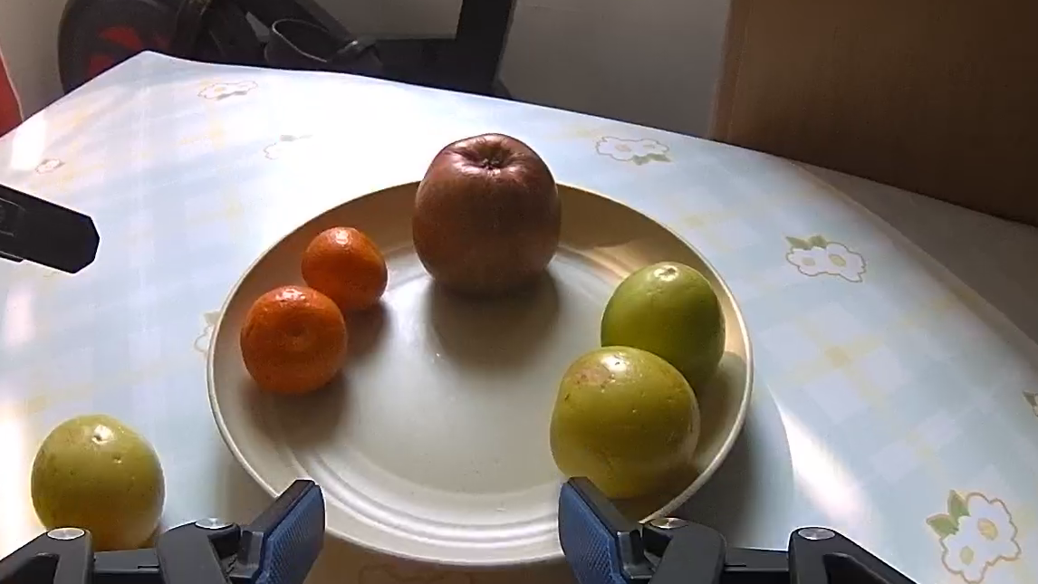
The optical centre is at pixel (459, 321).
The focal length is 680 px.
Question: Find the brown apple in the camera frame (x right, y down, z forward) and report its coordinates in cm.
Answer: (1.7, -4.4, 25.0)

